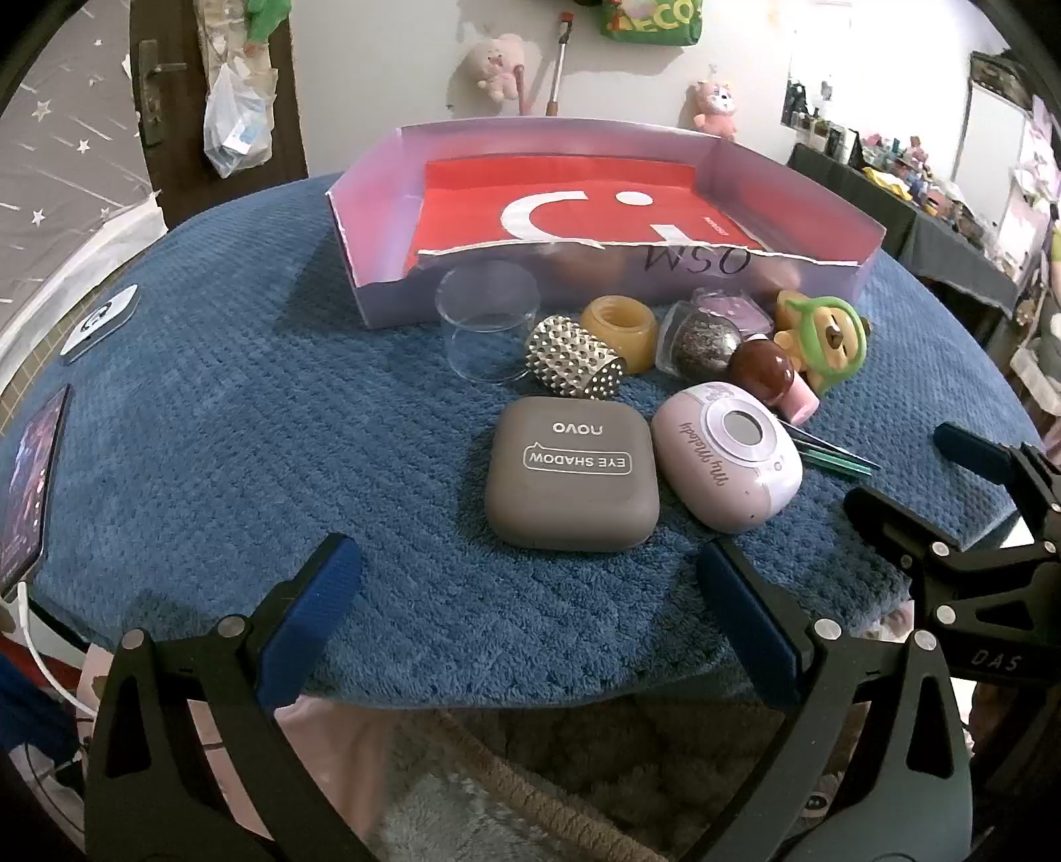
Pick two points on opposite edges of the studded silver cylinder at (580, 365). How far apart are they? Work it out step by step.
Physical size ≈ 3.7 cm
Edges: (528, 337), (617, 386)
Size in the image = √((617 - 528)² + (386 - 337)²) = 102 px
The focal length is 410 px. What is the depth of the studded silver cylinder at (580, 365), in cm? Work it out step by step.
Depth = focal length · physical size / size in the image = 410 · 3.7 / 102 = 14.9 cm
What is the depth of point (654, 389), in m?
0.155
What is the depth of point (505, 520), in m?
0.105
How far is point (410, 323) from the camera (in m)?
0.179
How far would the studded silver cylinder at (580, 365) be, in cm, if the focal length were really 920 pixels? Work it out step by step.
Depth = focal length · physical size / size in the image = 920 · 3.7 / 102 = 33.4 cm
